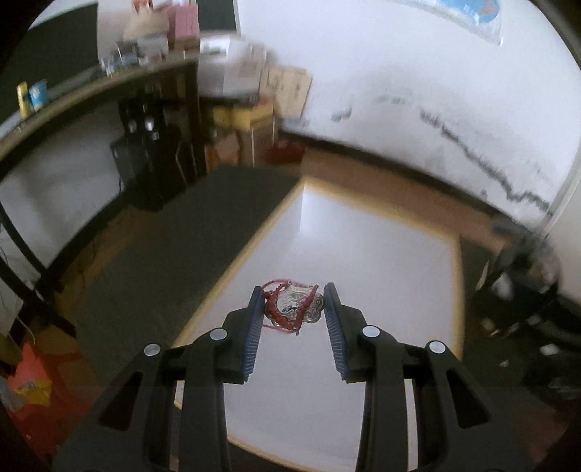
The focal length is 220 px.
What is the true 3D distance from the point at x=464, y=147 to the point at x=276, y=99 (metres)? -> They're about 1.334 metres apart.
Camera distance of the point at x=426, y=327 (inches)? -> Maybe 10.5 inches.
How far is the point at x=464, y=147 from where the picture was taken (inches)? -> That's 43.2 inches.
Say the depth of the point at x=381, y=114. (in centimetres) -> It's roughly 124.5 centimetres from the lens.
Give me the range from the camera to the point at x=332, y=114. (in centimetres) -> Roughly 138.4 centimetres.
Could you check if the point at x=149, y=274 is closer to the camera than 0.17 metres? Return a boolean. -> False
